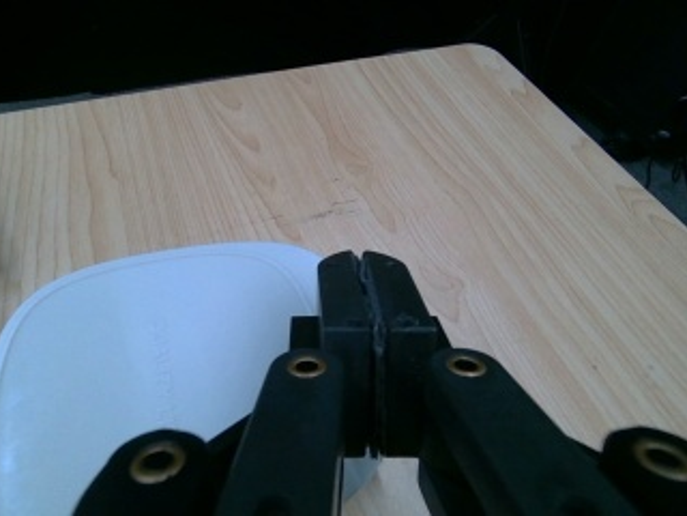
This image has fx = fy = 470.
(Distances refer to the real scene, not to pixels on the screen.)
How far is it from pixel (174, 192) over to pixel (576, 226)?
Approx. 0.257 metres
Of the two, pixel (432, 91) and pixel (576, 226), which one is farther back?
Pixel (432, 91)
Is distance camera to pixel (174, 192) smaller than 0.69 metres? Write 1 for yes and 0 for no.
1
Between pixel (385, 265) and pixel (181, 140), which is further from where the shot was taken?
Pixel (181, 140)
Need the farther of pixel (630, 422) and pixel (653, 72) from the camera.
Pixel (653, 72)
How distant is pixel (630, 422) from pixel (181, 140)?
Approx. 0.309 metres
